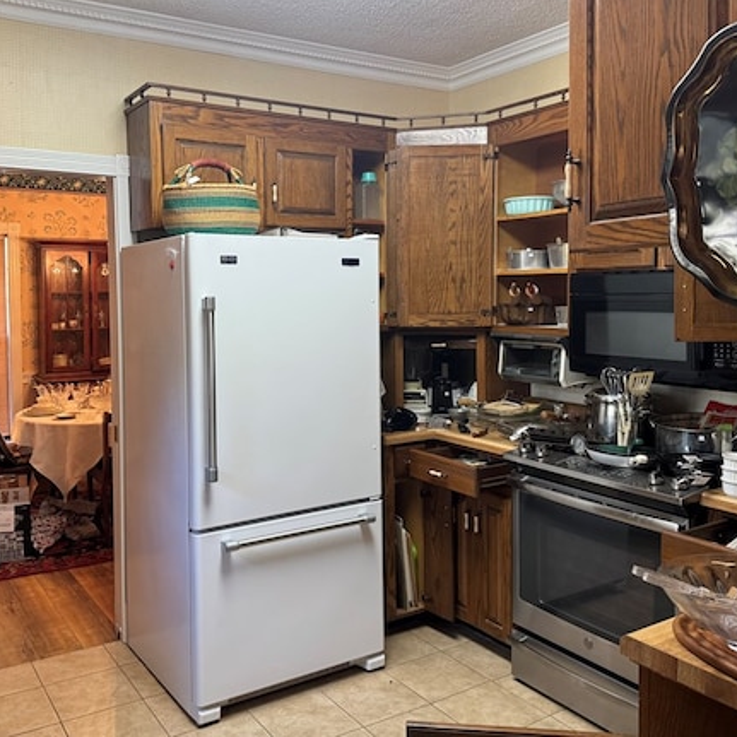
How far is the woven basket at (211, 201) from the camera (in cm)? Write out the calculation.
Edge pixels: (161, 196), (259, 197)
Real size ≈ 36.2 cm
Apparent size = √((259 - 161)² + (197 - 196)²) = 98 px
Focal length ≈ 770 px
Distance from the camera = focal length × real size / apparent size = 770 × 36.2 / 98 = 284.4 cm
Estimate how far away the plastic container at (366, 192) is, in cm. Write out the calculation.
Edge pixels: (368, 170), (368, 221)
Real size ≈ 24.5 cm
Apparent size = 221 - 170 = 51 px
Distance from the camera = focal length × real size / apparent size = 770 × 24.5 / 51 = 369.9 cm
